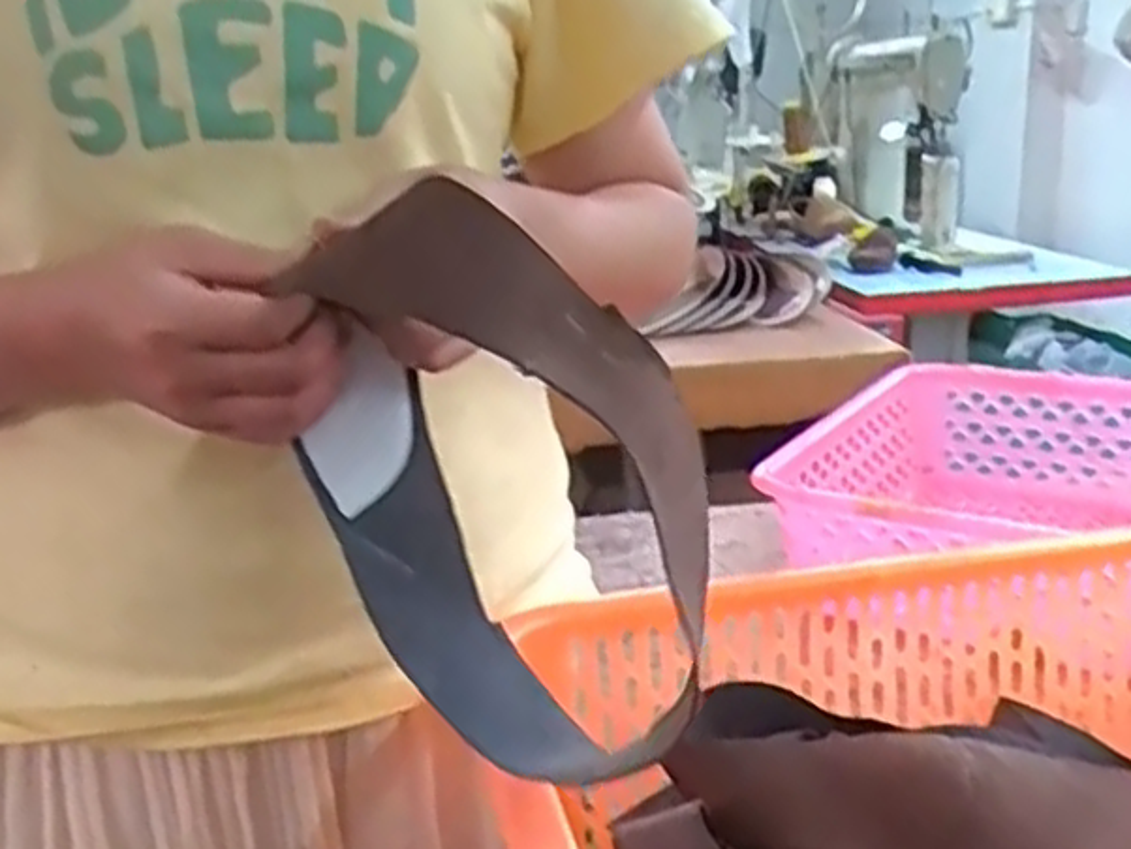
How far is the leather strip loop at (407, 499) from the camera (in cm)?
44.3
